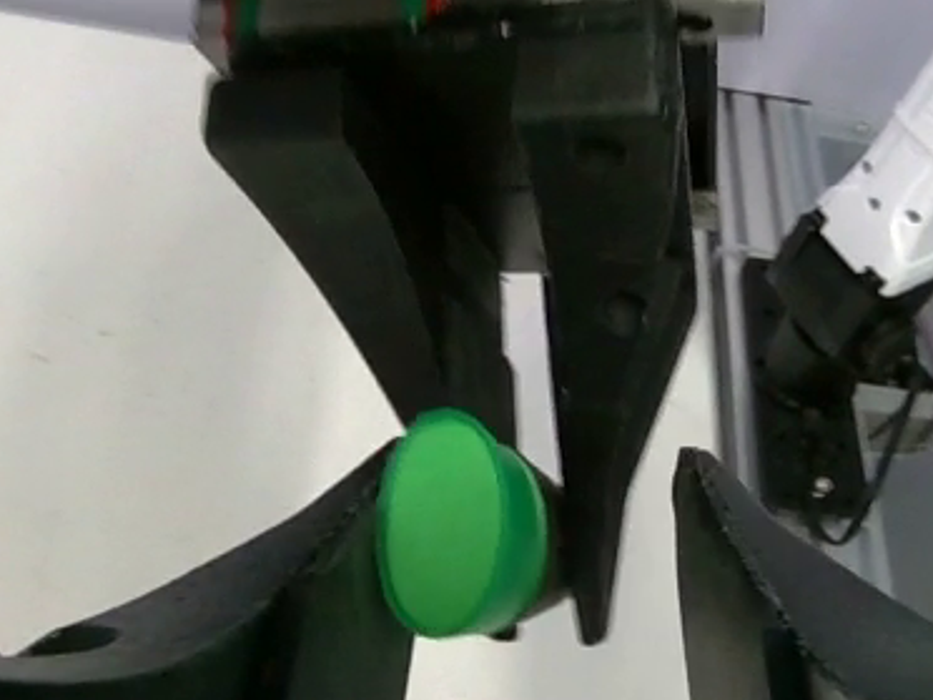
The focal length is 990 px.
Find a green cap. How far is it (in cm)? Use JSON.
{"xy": [460, 498], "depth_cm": 11.2}
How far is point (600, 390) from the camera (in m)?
0.162
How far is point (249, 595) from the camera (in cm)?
8.7
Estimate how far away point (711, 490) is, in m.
0.122
